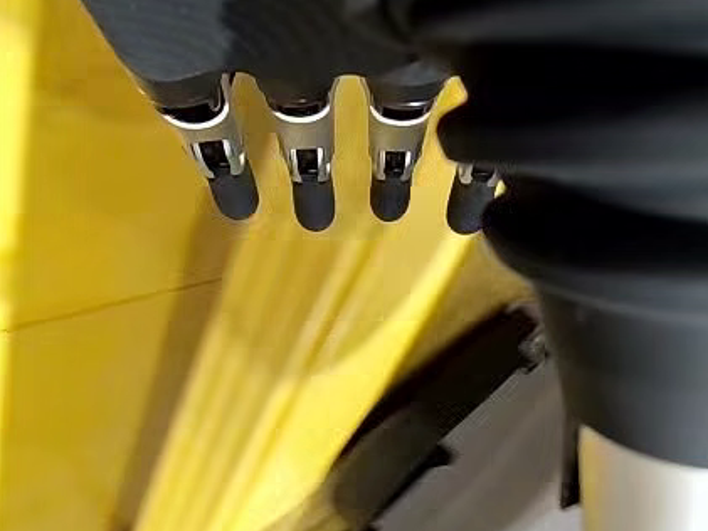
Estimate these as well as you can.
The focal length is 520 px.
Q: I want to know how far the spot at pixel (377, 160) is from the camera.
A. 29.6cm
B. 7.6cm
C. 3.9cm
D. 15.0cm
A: D
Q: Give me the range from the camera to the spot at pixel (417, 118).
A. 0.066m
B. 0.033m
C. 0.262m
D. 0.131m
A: D
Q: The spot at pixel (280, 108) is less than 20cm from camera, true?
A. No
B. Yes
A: B
